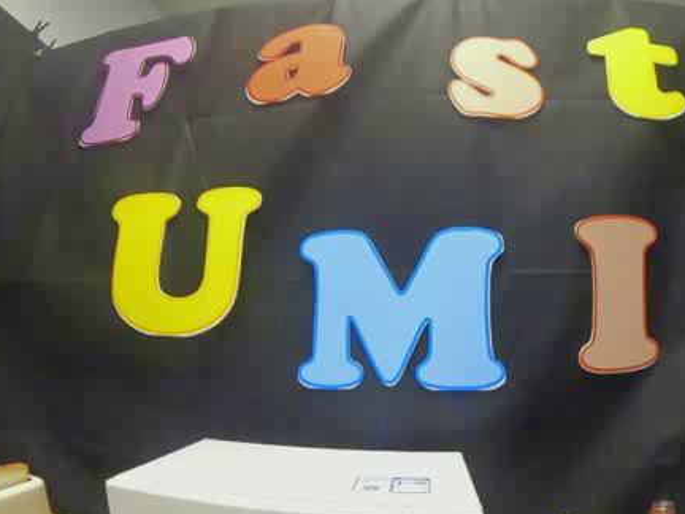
Determine whether the spot at (x=271, y=0) is positioned farther from the camera than the spot at (x=519, y=368). Reply YES or NO.
YES.
Determine whether the spot at (x=306, y=365) is positioned farther from the camera than the spot at (x=141, y=115). Reply YES or NO.
NO.
Is the spot at (x=497, y=372) more distant from the camera than 100 cm? Reply YES or NO.
NO.
How far is the spot at (x=631, y=224) from me, looking through this camera, in cm?
79.7 cm.
What's the camera depth reading for the spot at (x=114, y=437), in cm?
87.6 cm.
Please determine how far apart the spot at (x=631, y=224) and the spot at (x=141, y=115) are. [cm]
103.5 cm.
How far is the spot at (x=306, y=365) from the spot at (x=519, y=368), in cm?
35.6 cm.
Straight-line distance, the spot at (x=497, y=372) to the spot at (x=114, y=437), in cm?
72.3 cm.
